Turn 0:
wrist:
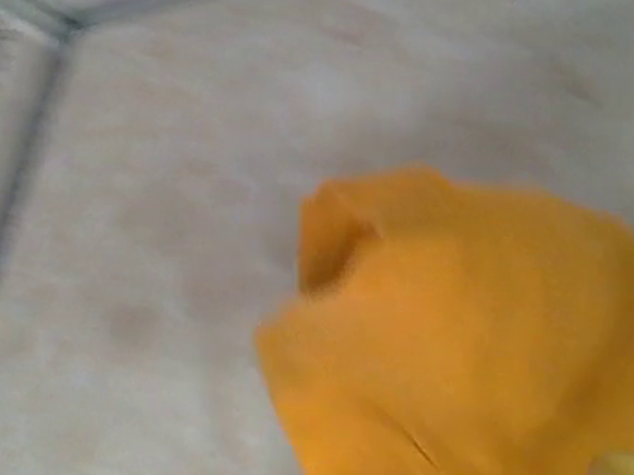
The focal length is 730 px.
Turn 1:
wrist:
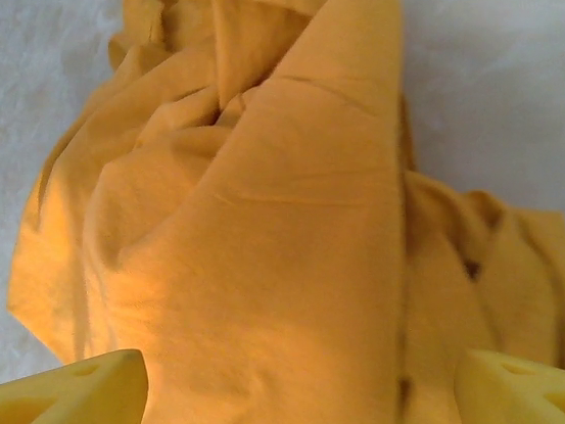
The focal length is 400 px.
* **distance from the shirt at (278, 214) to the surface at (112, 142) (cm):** 14.2
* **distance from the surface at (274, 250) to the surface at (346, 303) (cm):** 3.0
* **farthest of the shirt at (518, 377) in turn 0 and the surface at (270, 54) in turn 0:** surface at (270, 54) in turn 0
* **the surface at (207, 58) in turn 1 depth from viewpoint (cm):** 21.0
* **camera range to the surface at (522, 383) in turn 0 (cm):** 25.5
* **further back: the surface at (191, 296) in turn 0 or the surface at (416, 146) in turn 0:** surface at (191, 296) in turn 0
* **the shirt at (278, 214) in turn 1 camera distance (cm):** 13.7
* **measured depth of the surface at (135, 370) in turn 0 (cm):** 49.2
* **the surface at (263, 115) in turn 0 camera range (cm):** 49.5
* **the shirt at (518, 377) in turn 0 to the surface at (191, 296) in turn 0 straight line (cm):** 27.4
